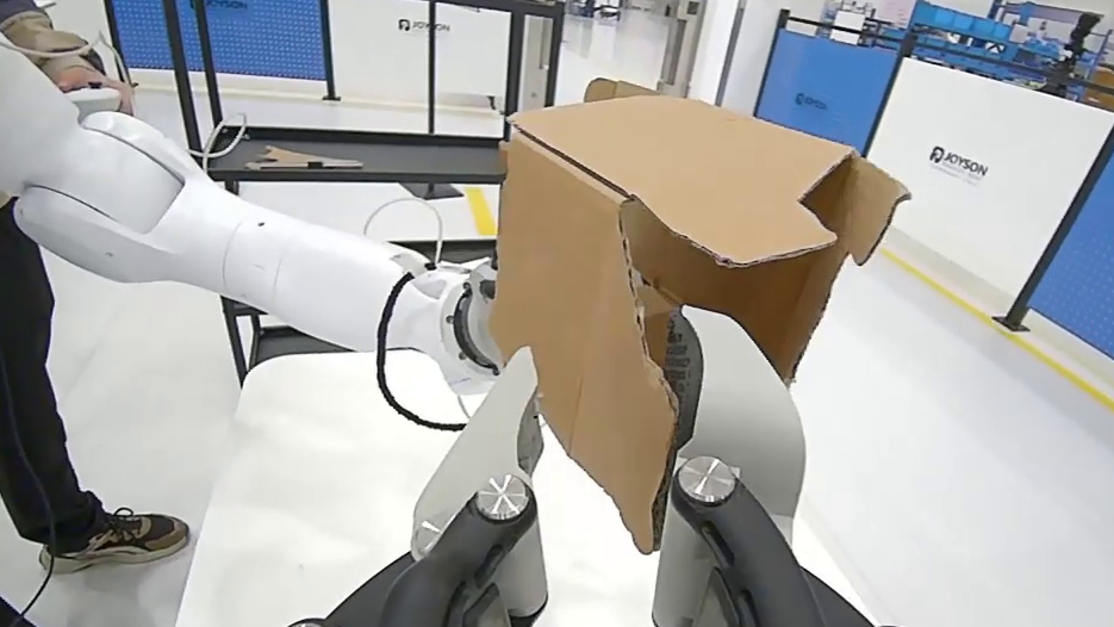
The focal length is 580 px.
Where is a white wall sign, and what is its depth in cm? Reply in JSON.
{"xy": [990, 160], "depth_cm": 264.8}
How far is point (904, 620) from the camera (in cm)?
131.4
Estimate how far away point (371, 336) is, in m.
0.428
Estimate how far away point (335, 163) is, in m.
1.258
